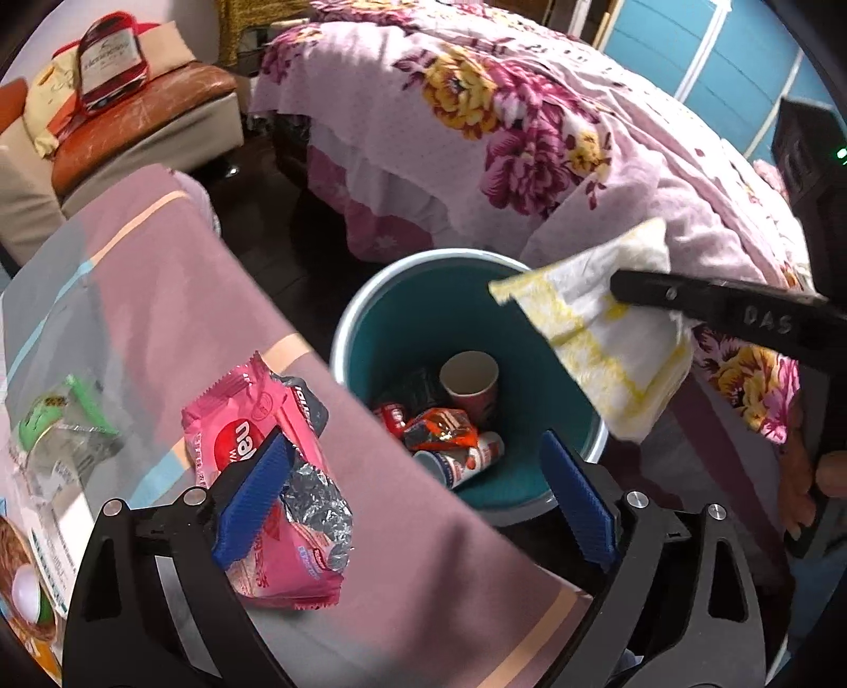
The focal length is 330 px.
How far into the scene is the paper cup, counting from the camera? Round it. Answer: 15 in
Please tell me the depth of the bed at (530, 133) as seen from the camera. Round it. Answer: 10 in
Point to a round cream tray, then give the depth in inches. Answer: No round cream tray in view, so I can't say.
Point to the teal bin, then give the depth in inches. Answer: (424, 318), 14 in
